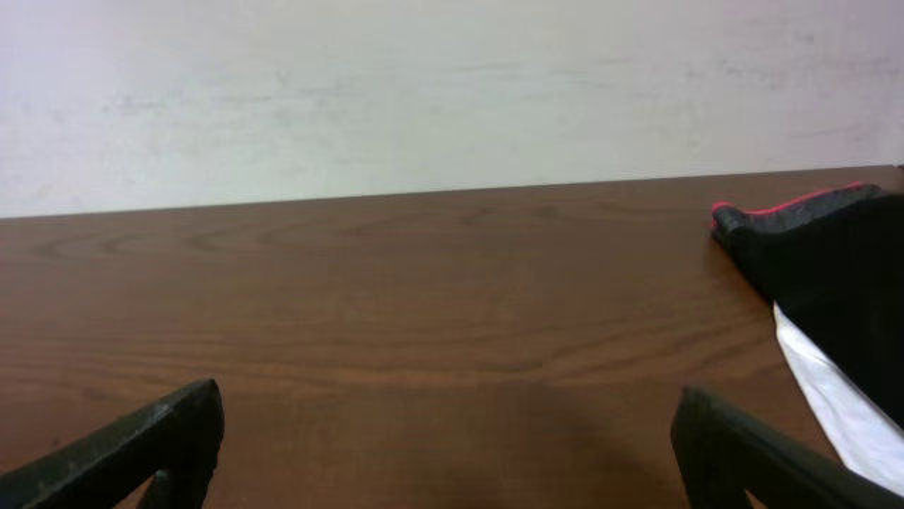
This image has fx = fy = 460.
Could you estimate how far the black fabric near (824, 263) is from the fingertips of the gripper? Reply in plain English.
Straight-line range from the fingertips to the black fabric near (824, 263): 42.4 cm.
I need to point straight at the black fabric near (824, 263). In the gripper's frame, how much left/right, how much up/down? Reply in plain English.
The alignment correction needed for the black fabric near (824, 263) in the tool frame is 31.2 cm to the right and 9.4 cm down.
